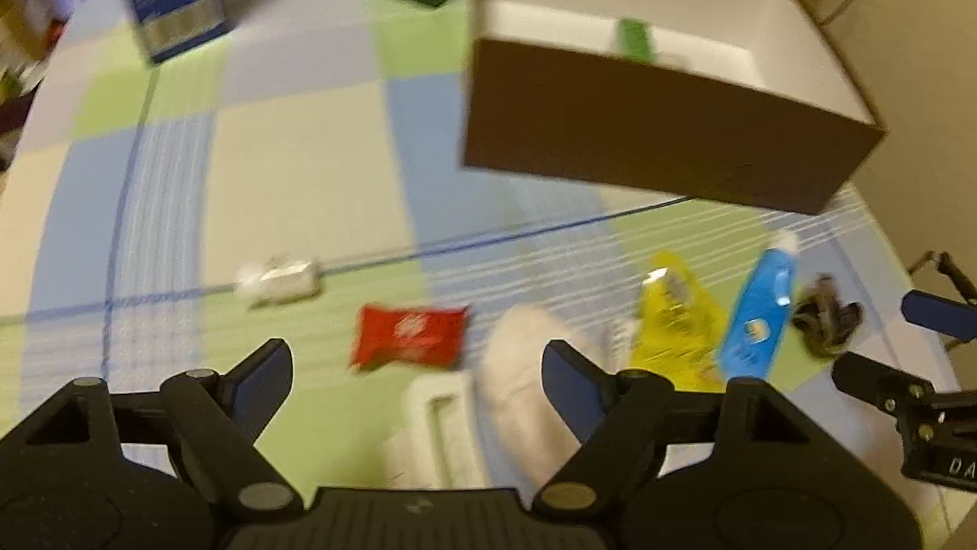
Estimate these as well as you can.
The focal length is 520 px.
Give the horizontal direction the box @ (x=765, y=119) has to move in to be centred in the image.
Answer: Left
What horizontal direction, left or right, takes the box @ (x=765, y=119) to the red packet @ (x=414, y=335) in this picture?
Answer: Left
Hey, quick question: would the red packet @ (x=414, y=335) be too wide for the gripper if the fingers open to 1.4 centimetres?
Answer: Yes
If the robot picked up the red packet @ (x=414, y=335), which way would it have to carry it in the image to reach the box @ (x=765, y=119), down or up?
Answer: Up
